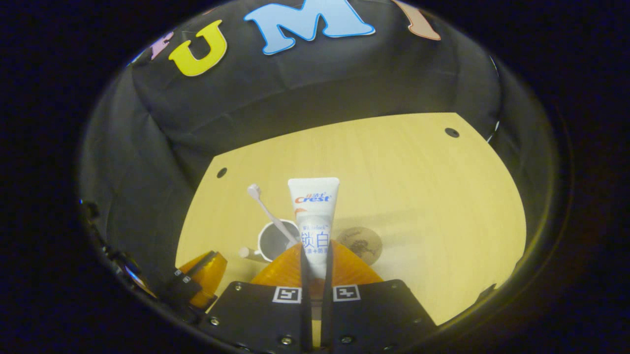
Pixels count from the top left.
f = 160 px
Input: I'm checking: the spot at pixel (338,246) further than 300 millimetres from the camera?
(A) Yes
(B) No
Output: B
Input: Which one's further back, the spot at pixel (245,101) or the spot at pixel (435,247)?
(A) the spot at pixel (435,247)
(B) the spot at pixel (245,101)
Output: B
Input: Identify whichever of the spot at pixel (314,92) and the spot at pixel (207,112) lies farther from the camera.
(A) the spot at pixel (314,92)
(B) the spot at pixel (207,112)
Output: B
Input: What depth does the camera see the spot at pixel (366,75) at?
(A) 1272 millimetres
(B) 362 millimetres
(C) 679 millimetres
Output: B
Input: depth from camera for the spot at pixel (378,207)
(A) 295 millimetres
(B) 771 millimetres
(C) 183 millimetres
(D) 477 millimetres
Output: A
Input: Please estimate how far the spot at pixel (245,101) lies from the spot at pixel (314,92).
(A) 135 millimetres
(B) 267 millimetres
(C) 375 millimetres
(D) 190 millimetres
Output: B
